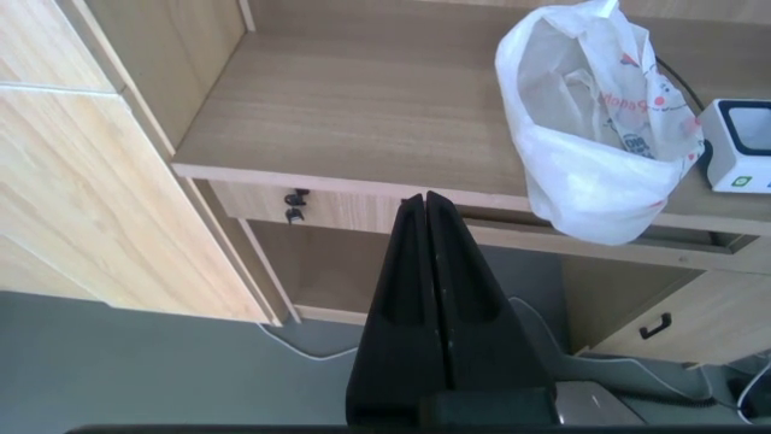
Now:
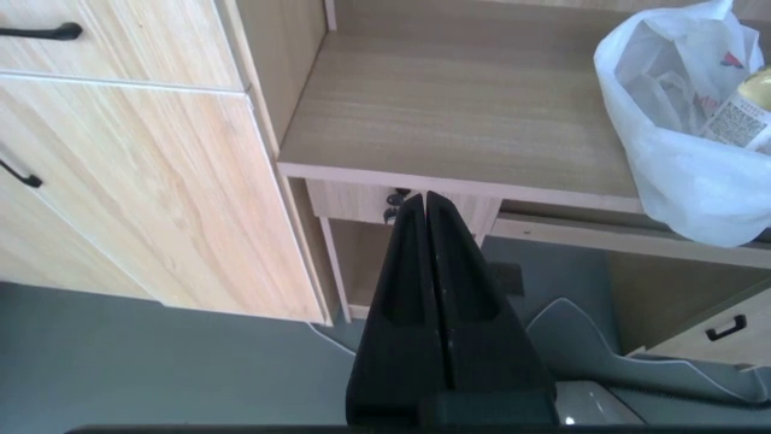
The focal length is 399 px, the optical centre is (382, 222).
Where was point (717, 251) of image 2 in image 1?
[623, 249]
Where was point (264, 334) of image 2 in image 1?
[214, 335]
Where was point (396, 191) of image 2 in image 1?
[296, 191]
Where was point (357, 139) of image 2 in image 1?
[254, 139]
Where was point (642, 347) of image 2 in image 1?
[587, 347]
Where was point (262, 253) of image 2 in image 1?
[187, 254]
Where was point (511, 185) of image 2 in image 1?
[402, 184]
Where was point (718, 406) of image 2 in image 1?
[663, 404]
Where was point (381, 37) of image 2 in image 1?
[298, 38]
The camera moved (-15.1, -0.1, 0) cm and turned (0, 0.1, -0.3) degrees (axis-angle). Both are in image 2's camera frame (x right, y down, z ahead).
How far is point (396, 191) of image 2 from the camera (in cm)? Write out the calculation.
Match in image 1: (296, 191)
Lens distortion: small
Without the rotation = (296, 191) rotated by (0, -0.1, 0.3) degrees = (295, 191)
Disparity in x = 295 − 396 = -101 px
Pixels from centre = 295 − 382 = -87 px
Depth = (focal length × move right − pixels from centre × move ahead) ÷ disparity = (399 × (-15.1) − (-87) × 0) ÷ (-101) = (-6024.9 − 0) ÷ (-101) = -6024.9 ÷ (-101) = 59.7 cm
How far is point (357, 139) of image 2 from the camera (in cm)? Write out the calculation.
Match in image 1: (254, 139)
Lens distortion: small
Without the rotation = (254, 139) rotated by (0, -0.1, 0.3) degrees = (254, 138)
Disparity in x = 254 − 357 = -103 px
Pixels from centre = 254 − 382 = -128 px
Depth = (focal length × move right − pixels from centre × move ahead) ÷ disparity = (399 × (-15.1) − (-128) × 0) ÷ (-103) = (-6024.9 − 0) ÷ (-103) = -6024.9 ÷ (-103) = 58.5 cm
